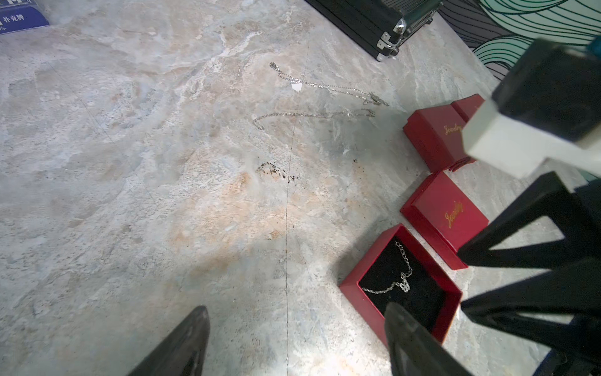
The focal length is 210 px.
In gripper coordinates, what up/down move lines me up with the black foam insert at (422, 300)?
9.7 cm down
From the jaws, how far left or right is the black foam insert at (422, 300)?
12.6 cm right
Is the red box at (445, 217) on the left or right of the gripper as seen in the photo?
right
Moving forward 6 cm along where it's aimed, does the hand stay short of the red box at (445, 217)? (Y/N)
Y
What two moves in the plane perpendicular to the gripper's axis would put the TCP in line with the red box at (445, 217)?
17.5 cm right; 4.9 cm down
